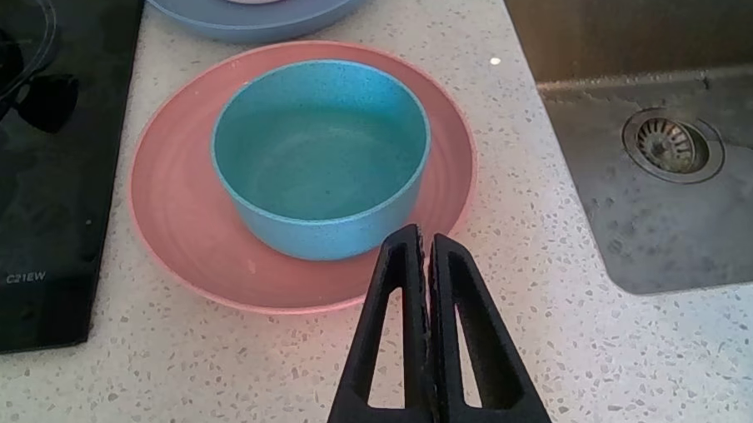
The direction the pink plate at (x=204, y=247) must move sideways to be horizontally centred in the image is right.
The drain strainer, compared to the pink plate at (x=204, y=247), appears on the right side in the image.
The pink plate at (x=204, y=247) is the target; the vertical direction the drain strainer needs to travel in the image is down.
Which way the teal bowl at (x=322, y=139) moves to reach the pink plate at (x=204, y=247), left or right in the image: left.
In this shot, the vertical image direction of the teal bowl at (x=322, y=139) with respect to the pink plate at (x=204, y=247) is up.
